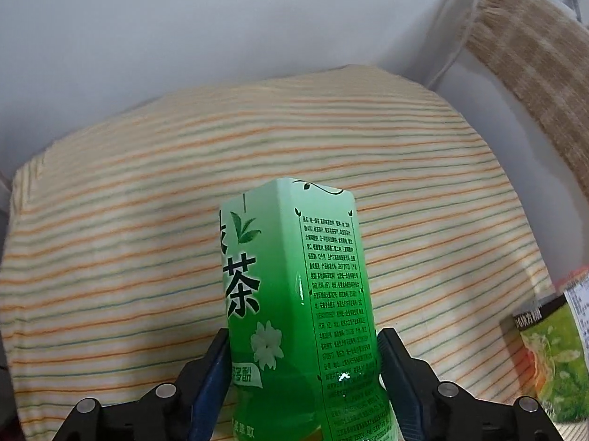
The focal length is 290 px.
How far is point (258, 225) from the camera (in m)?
0.102
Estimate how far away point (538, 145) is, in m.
0.220
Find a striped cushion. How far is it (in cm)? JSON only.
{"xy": [110, 287], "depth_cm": 14.4}
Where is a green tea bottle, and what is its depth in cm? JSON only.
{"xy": [313, 424], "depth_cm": 8.1}
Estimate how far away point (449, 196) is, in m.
0.214
